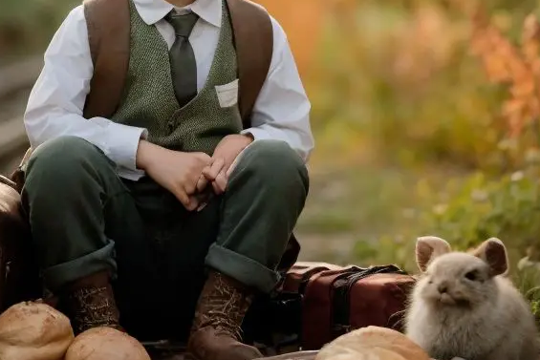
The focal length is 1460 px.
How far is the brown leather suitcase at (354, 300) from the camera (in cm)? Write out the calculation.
Opposite edges: (279, 296), (407, 302)
Physical span: about 37.9 cm
Span in pixels = sqrt((407 - 279)^2 + (302 - 296)^2) = 128 px
Depth = focal length * physical span / span in pixels = 1460 * 37.9 / 128 = 432.3 cm
